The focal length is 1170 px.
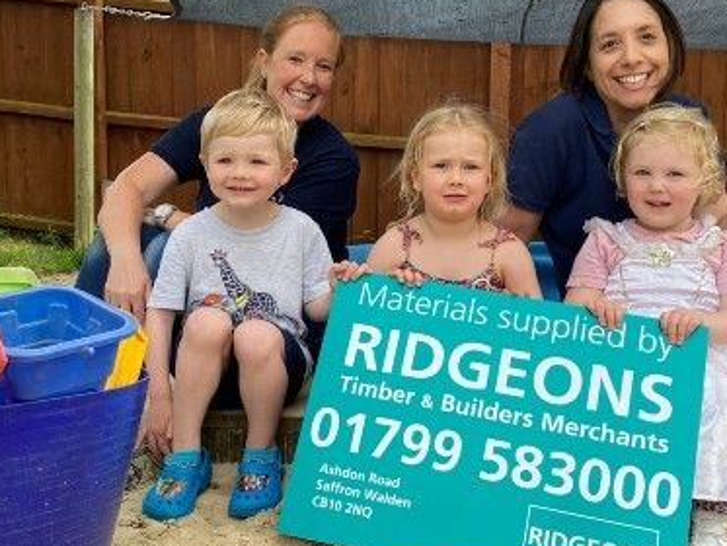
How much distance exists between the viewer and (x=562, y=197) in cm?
267

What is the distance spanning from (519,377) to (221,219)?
76 centimetres

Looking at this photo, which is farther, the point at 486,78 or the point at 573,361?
the point at 486,78

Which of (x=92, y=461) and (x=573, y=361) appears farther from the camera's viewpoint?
(x=573, y=361)

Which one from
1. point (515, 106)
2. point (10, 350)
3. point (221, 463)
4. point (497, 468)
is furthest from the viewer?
point (515, 106)

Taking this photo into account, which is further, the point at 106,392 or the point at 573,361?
the point at 573,361

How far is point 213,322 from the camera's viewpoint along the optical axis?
2.40 meters

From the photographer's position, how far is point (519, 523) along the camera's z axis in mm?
2151

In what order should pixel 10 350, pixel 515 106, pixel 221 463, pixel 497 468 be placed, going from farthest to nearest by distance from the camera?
pixel 515 106 > pixel 221 463 > pixel 497 468 > pixel 10 350

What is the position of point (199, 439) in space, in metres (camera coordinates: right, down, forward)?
(-0.35, 0.36, 2.50)

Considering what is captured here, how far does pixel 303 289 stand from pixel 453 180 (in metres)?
0.43

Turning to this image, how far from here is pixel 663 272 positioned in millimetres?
2403

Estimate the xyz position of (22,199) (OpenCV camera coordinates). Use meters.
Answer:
(-2.25, -0.48, 7.67)

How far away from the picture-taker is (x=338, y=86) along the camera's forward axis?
6.95 m

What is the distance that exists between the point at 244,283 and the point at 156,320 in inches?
8.2

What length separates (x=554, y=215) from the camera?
271cm

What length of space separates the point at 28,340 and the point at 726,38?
8.09ft

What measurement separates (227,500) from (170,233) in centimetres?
69

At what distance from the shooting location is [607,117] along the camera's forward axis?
8.80 feet

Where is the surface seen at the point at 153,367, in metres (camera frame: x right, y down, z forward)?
(-0.45, 0.20, 2.51)

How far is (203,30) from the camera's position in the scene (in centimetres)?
698

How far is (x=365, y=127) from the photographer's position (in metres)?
6.93

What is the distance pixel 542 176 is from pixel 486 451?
699 millimetres
